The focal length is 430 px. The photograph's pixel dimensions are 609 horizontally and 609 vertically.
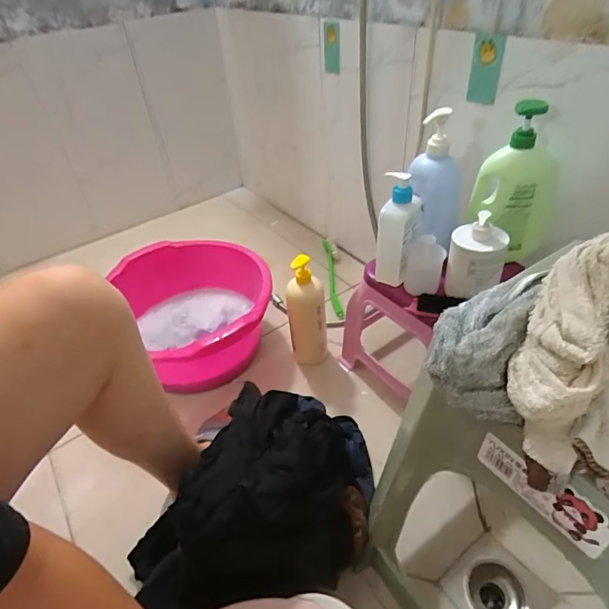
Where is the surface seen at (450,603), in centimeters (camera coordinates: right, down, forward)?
(21.6, 44.3, 63.0)

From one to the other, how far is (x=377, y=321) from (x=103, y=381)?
2.246ft

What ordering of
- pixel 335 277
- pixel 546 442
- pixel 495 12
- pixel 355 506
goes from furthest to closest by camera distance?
1. pixel 335 277
2. pixel 495 12
3. pixel 355 506
4. pixel 546 442

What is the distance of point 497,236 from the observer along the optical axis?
25.74 inches

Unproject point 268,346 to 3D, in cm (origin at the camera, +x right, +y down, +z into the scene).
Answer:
(-9.0, 10.5, 107.0)

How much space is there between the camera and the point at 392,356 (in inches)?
40.01

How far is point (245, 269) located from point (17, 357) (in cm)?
68.2

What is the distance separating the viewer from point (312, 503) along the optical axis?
0.536 metres

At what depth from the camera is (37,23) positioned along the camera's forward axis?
1187mm

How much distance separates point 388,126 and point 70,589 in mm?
1014

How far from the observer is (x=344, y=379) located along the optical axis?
98.3 cm

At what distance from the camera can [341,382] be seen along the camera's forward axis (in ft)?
3.224

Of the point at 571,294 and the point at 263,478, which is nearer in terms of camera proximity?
the point at 571,294

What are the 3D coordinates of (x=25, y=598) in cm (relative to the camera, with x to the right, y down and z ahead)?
(-20.4, 21.5, 31.1)

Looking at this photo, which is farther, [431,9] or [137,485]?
[137,485]

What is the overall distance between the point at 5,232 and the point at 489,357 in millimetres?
1511

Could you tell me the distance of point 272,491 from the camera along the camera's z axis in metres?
0.526

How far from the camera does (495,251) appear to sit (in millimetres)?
642

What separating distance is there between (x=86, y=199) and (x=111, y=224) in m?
0.112

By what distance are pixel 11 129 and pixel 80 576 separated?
1410 millimetres

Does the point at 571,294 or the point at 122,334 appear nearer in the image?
the point at 571,294

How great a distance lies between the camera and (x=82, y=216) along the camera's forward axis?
4.757 feet

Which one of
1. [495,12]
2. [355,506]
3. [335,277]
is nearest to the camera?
[355,506]
